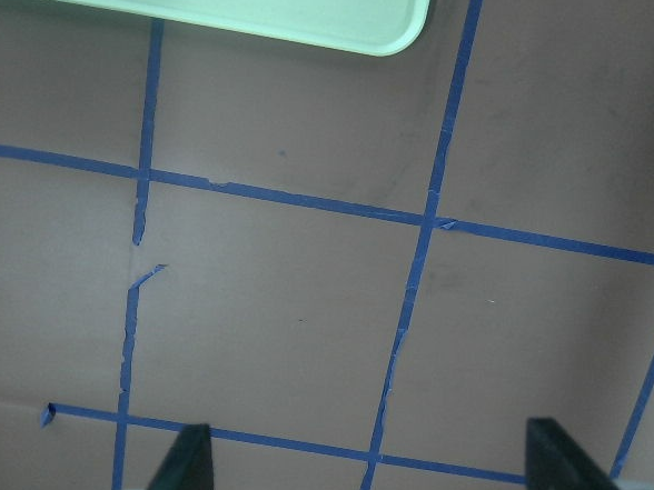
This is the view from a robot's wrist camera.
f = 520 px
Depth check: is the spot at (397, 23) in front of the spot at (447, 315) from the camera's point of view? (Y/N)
Y
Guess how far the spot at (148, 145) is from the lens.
42.8 cm
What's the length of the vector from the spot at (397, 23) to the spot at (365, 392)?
32.2 cm
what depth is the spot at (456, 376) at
47.8 cm
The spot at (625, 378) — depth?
47.8 cm
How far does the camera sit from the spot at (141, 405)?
48.7 cm
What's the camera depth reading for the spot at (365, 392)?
48.3 cm
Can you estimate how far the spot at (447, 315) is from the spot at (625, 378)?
18.0 cm
